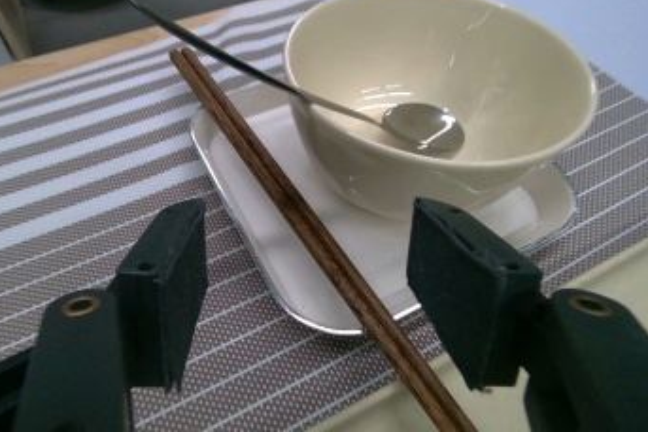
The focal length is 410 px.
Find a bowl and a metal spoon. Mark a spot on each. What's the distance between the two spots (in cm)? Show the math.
Bowl: at (390, 46), depth ≈ 20.7 cm
Metal spoon: at (418, 123), depth ≈ 20.9 cm
Difference across the image ≈ 4.2 cm
Depth difference = 20.9 − 20.7 = 0.2 cm
Total distance = √(difference across the image² + depth difference²) = √(4.2² + 0.2²) = 4.2 cm
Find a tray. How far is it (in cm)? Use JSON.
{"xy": [531, 212], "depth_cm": 19.5}
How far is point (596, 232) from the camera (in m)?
0.19
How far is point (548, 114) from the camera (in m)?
0.17
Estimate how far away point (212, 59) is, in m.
0.28
